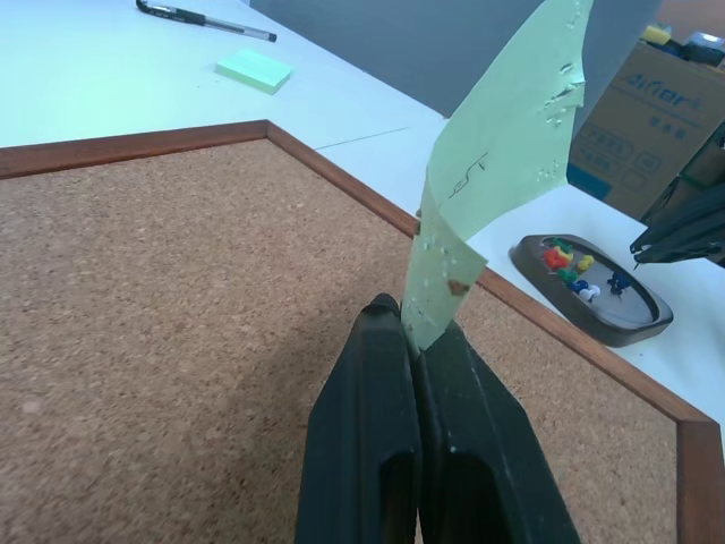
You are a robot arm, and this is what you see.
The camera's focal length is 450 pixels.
1. How far away does the point at (398, 134) sit from the point where this was shot? Round it.
Around 44 cm.
2. How far away does the point at (198, 475) sit from the point where this was shot? Round it.
Around 11 cm.
3. How far away does the point at (708, 280) sit from the point where this was shot? Round it.
Around 43 cm.
4. How far away does the point at (629, 224) sit from the point where this was shot? Round it.
Around 48 cm.
5. How far away does the point at (154, 170) sit from the point where this was shot? Round it.
Around 20 cm.
6. How far away does the point at (216, 269) sit from the point where this was shot? Round it.
Around 17 cm.
